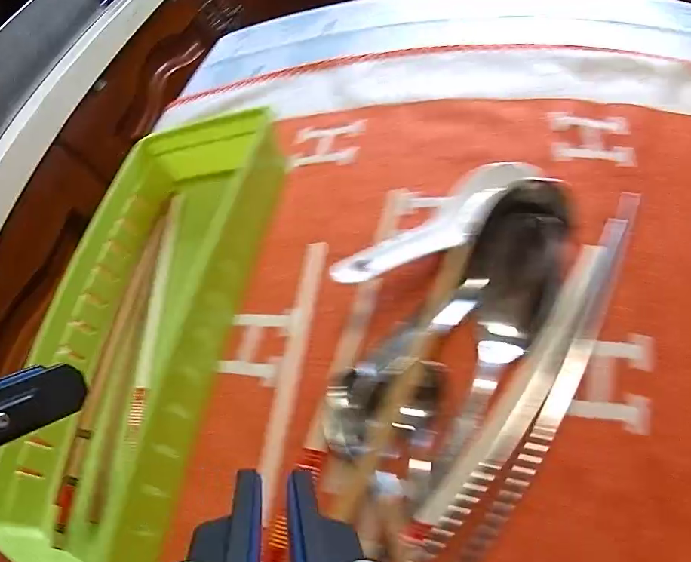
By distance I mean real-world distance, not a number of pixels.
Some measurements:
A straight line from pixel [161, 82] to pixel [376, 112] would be 398 mm long.
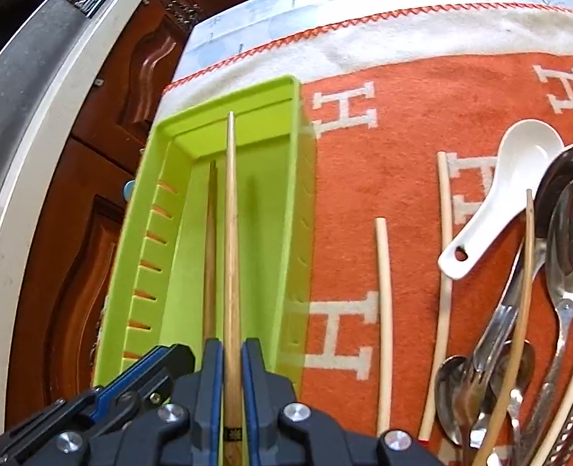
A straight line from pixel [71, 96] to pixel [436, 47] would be 367 mm long.
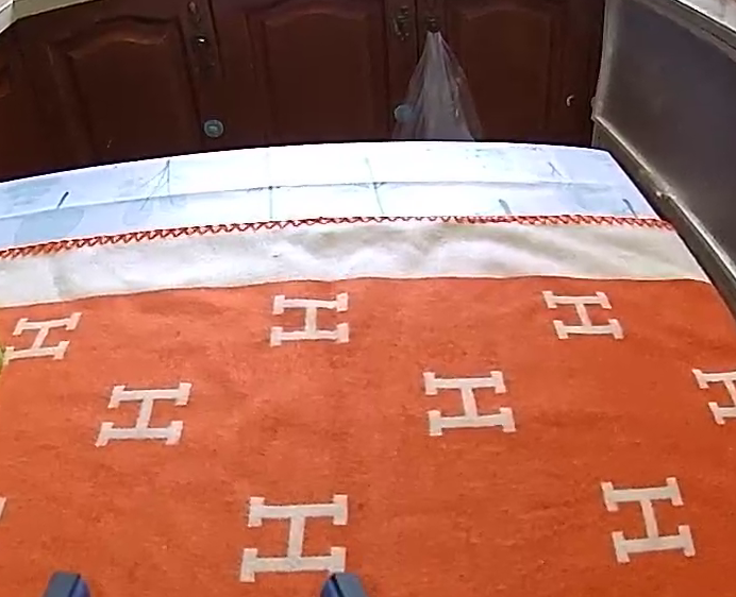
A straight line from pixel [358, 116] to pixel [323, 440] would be 1005 mm long.
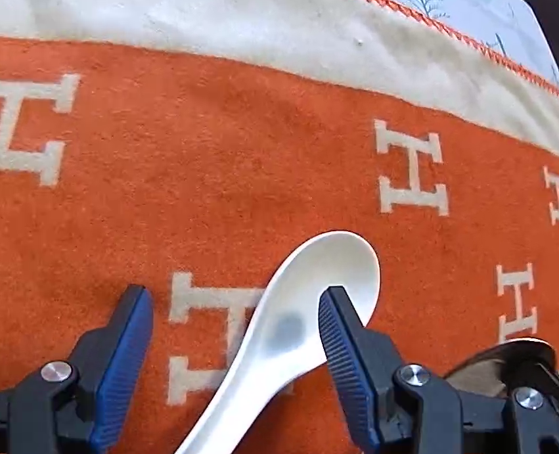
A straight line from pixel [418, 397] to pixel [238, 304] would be 75 mm long.
